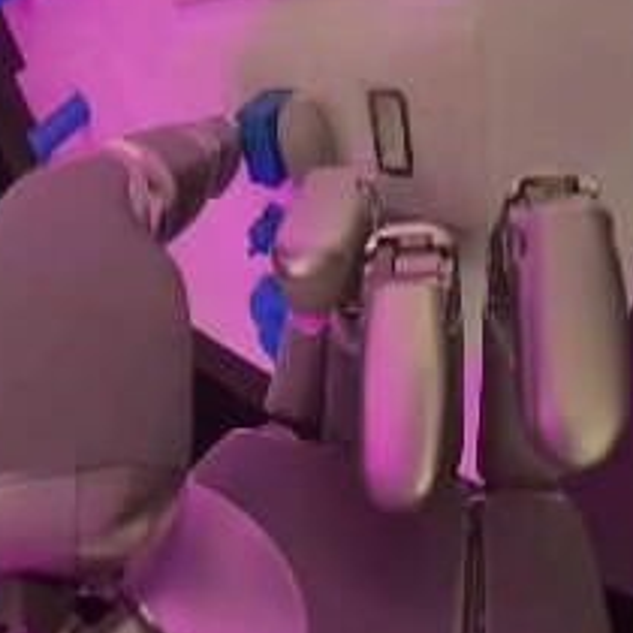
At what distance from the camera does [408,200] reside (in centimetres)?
12.5

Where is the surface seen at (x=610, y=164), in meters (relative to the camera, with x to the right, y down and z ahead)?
(0.076, -0.026, 0.088)

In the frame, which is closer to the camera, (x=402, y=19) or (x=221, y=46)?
(x=402, y=19)

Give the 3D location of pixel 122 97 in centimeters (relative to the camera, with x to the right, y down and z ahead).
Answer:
(-9.7, -8.6, 17.5)

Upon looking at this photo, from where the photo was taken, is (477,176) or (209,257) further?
(209,257)

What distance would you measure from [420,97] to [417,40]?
13 millimetres

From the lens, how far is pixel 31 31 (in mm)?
192

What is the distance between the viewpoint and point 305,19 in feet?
0.342

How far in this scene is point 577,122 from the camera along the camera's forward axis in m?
0.086

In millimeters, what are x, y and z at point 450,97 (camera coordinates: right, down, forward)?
(36, -44, 98)

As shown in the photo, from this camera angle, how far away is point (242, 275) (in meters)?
0.236

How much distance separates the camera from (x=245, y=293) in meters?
0.249

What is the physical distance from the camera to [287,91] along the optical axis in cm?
12.1

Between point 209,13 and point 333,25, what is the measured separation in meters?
0.049

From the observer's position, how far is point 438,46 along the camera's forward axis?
0.298ft

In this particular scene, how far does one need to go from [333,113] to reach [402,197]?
1.20 inches

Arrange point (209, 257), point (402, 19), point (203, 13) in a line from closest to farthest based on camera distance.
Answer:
point (402, 19) < point (203, 13) < point (209, 257)

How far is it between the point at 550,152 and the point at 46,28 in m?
0.258

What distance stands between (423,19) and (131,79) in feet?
0.461

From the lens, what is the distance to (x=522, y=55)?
0.275 ft

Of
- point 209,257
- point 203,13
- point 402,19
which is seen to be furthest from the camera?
point 209,257

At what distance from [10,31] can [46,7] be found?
8.6cm
